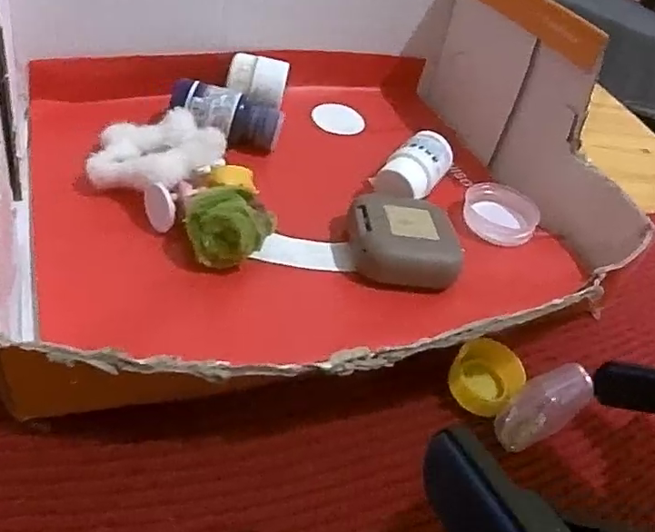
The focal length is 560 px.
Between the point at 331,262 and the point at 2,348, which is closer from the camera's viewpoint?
the point at 2,348

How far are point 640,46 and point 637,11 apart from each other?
1.083ft

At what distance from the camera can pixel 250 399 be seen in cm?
18.5

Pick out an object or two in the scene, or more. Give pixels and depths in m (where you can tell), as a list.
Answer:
- grey square case (403, 241): 0.232 m
- white bottle (415, 163): 0.273 m
- white jar (258, 73): 0.289 m
- green fuzzy ball (224, 228): 0.206 m
- clear round lid (501, 213)
- white disc (337, 118): 0.333 m

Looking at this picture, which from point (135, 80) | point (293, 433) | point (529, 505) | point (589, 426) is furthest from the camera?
point (135, 80)

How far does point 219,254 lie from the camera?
8.24 inches

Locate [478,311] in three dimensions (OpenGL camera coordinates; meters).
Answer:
(0.067, -0.020, -0.239)

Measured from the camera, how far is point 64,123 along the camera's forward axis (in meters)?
0.266

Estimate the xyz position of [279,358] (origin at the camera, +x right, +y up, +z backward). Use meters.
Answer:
(-0.017, -0.033, -0.195)

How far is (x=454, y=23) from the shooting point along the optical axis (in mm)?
346

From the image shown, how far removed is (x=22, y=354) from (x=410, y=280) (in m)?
0.156

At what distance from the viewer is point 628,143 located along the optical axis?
0.485 m

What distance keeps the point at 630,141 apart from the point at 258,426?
19.35 inches

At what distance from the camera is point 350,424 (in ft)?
0.624

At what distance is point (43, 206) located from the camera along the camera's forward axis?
0.221m

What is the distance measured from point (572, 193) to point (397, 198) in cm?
10.9

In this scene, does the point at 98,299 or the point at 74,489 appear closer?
the point at 74,489

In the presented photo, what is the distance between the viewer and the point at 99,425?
0.162 m
